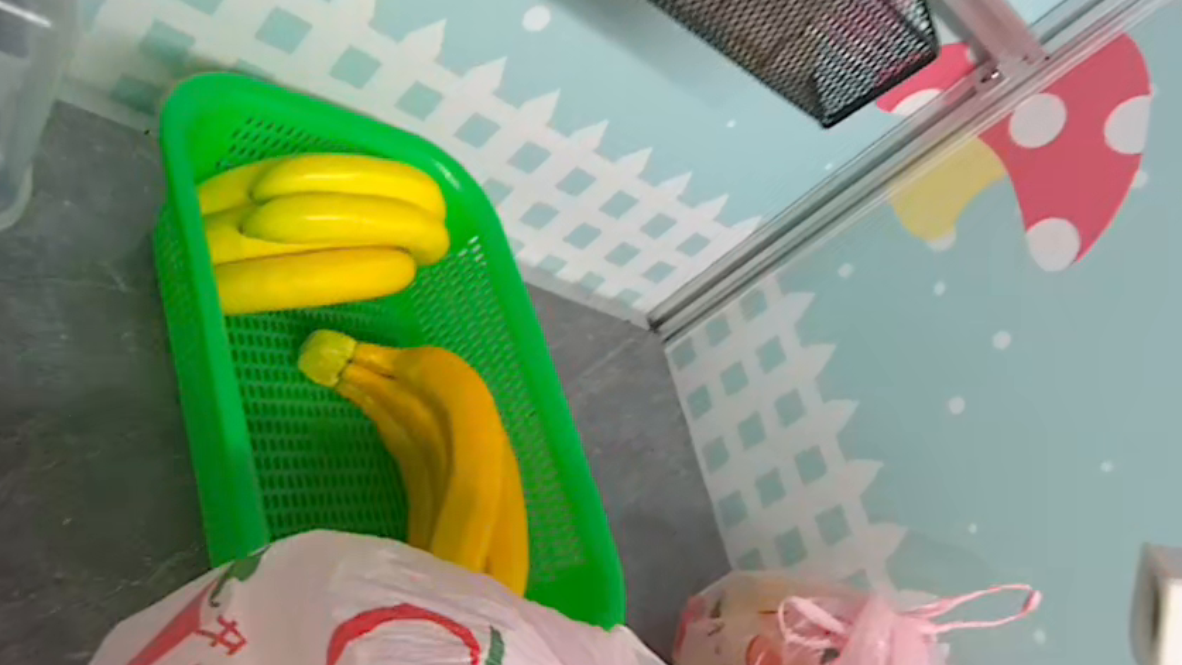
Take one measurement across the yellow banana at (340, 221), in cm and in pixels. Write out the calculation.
True span ≈ 13.2 cm
Opposite edges: (252, 209), (448, 236)
Span in the image = √((448 - 252)² + (236 - 209)²) = 198 px
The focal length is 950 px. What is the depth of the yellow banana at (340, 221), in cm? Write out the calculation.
Depth = focal length · true span / span in the image = 950 · 13.2 / 198 = 63.3 cm
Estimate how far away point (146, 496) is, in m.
0.519
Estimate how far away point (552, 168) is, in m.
0.847
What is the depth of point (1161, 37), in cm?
78.9
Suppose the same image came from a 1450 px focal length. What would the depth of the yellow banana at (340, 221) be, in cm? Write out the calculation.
Depth = focal length · true span / span in the image = 1450 · 13.2 / 198 = 96.7 cm
